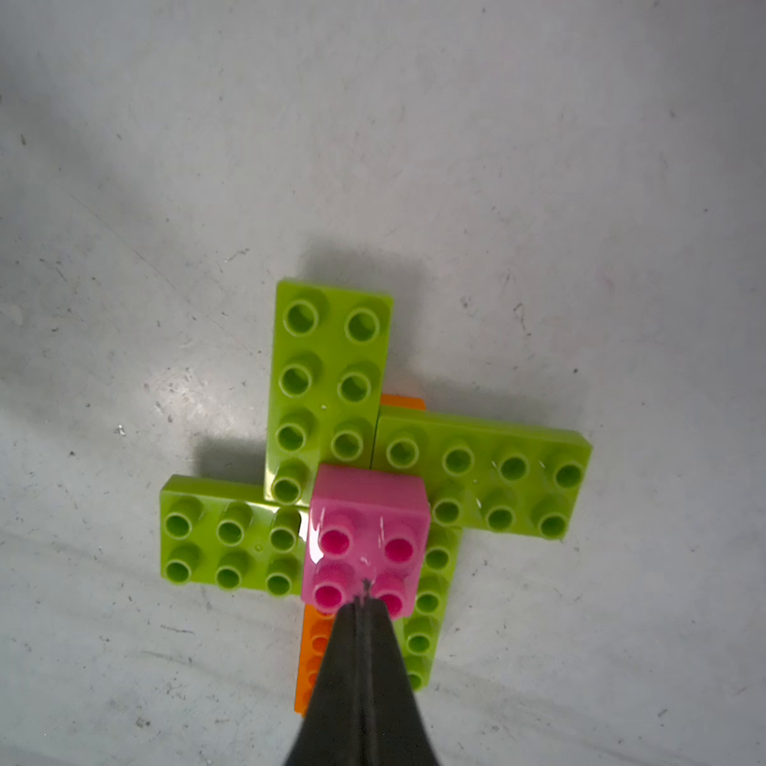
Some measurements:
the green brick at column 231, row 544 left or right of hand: Left
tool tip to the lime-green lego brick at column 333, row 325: 6.8 centimeters
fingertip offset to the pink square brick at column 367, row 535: Left 0.1 centimeters; up 0.4 centimeters; forward 2.2 centimeters
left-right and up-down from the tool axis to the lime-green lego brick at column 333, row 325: Left 1.0 centimeters; up 5.0 centimeters
